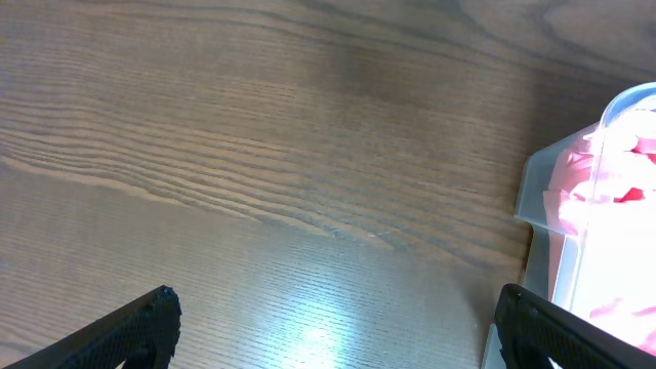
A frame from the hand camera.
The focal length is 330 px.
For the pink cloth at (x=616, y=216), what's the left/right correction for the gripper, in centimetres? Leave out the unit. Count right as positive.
19.0
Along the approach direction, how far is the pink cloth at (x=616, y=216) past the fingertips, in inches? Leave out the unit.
4.6
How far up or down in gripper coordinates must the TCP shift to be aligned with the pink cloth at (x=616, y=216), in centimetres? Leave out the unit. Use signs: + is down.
4.2
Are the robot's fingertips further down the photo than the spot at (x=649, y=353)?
no
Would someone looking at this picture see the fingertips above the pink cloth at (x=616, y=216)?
no
